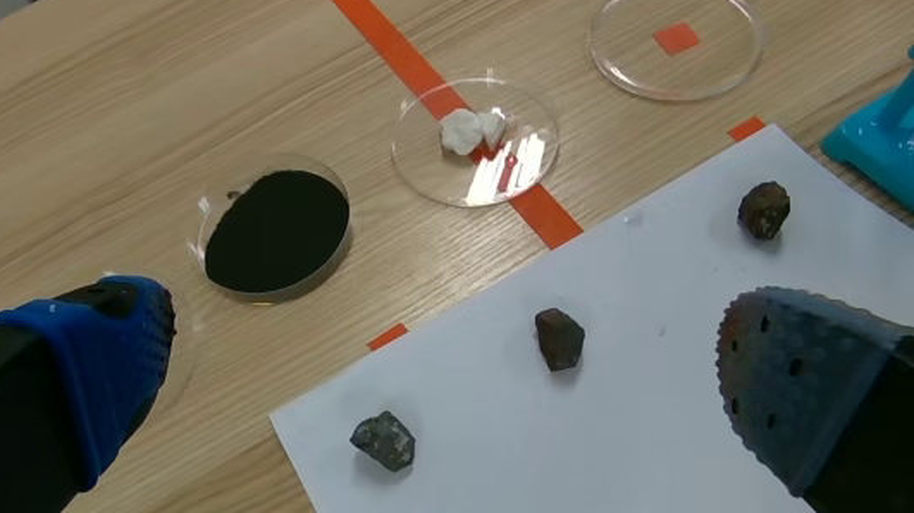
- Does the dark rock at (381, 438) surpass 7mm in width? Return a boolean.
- True
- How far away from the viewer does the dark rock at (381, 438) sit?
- 282mm
